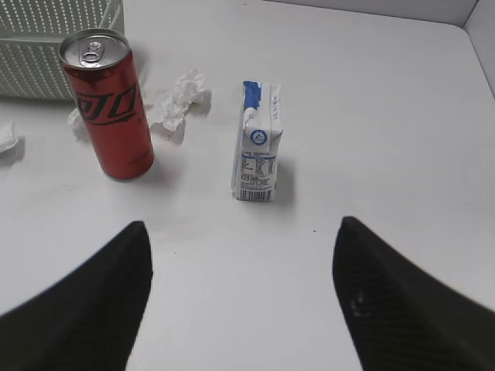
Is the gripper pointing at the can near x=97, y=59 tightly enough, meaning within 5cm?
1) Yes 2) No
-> 2
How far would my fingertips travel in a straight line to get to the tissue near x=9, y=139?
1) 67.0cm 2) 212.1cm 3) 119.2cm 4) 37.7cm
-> 4
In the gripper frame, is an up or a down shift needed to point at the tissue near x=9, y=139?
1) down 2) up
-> 1
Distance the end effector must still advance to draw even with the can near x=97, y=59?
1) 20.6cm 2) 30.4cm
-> 1
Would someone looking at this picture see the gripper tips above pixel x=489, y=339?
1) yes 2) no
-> 1
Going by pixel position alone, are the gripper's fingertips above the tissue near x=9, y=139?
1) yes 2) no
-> 2
